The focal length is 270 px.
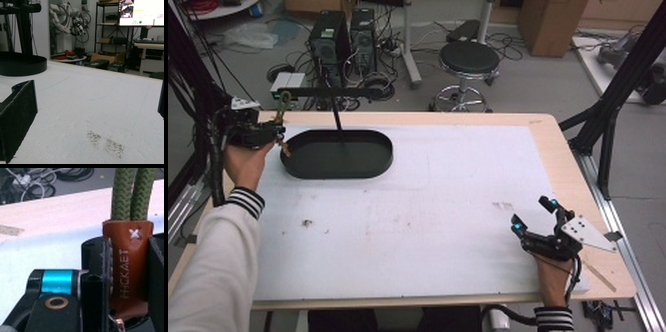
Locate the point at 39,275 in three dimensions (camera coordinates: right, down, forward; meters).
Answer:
(-0.013, 0.008, 0.085)

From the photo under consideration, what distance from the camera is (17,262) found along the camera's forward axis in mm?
279

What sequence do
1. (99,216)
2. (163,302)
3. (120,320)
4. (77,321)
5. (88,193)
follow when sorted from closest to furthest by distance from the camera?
(77,321), (163,302), (120,320), (99,216), (88,193)

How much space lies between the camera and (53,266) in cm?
27.4

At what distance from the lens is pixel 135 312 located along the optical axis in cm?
10.3

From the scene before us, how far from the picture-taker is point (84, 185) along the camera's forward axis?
56.82 inches

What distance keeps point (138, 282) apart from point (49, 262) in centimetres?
18.6

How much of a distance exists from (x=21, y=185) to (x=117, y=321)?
1.41 m

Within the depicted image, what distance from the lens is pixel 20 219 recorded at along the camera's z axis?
0.34 metres

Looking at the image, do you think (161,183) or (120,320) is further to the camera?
(161,183)

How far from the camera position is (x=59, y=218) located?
0.34 m

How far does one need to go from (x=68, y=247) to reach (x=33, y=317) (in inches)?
8.84

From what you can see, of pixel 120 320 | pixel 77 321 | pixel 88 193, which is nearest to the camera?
pixel 77 321

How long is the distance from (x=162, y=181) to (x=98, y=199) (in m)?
0.10

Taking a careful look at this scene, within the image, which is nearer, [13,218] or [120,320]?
[120,320]

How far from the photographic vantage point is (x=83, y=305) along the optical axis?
7.7 cm

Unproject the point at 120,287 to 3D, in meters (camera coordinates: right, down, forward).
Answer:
(0.014, 0.014, 0.098)

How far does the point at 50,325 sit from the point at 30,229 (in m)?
0.28

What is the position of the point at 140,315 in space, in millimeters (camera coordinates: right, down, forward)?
(24, 26, 108)

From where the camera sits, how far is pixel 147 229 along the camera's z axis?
0.312 ft

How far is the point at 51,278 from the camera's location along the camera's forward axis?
8.4 cm

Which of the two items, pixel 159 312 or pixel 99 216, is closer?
pixel 159 312
